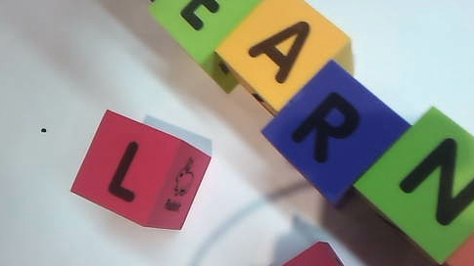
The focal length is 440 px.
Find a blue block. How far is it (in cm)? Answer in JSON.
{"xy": [334, 128], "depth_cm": 21.2}
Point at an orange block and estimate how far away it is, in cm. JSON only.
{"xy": [286, 40], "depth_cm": 22.6}
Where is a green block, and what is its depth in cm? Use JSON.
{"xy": [412, 208], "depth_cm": 19.6}
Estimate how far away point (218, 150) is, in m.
0.281
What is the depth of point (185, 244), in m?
0.277
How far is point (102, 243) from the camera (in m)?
0.294
